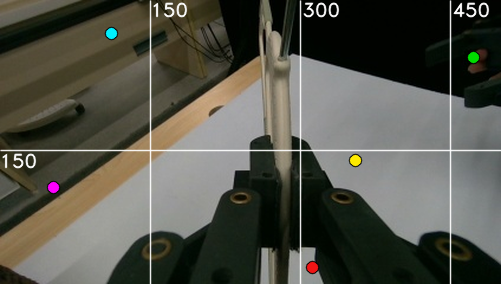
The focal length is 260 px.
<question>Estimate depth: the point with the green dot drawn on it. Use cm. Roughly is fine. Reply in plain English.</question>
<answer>Maybe 29 cm.</answer>
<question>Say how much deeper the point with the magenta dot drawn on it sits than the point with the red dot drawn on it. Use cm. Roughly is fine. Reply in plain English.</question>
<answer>The gap is 97 cm.</answer>
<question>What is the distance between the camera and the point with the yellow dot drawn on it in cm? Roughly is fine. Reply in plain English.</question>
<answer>Around 39 cm.</answer>
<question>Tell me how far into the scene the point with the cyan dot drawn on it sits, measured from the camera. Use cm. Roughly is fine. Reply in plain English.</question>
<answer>Approximately 125 cm.</answer>
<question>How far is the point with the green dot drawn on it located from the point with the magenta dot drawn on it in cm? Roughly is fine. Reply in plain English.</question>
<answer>It comes to 160 cm.</answer>
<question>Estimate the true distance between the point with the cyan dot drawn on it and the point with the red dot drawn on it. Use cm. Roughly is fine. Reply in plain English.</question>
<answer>Estimated: 140 cm.</answer>
